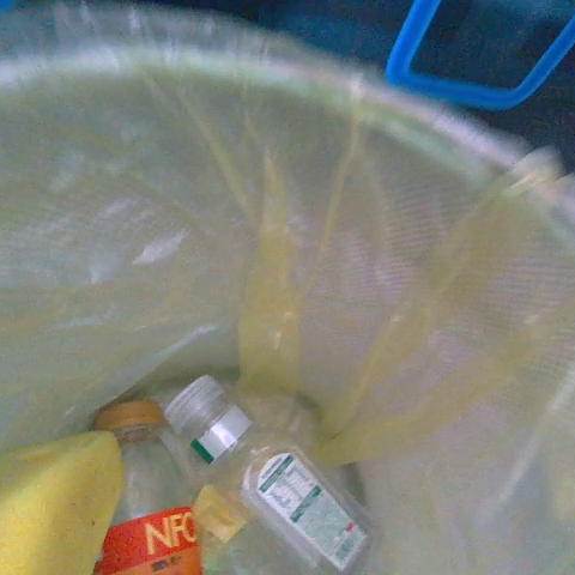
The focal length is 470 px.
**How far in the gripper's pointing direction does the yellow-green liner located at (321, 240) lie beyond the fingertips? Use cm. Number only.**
11.9

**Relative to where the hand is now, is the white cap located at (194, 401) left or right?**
left

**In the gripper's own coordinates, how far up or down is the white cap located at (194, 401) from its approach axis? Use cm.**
down by 13.0

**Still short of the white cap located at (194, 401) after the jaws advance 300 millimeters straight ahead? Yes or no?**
no

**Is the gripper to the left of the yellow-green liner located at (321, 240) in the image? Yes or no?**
no

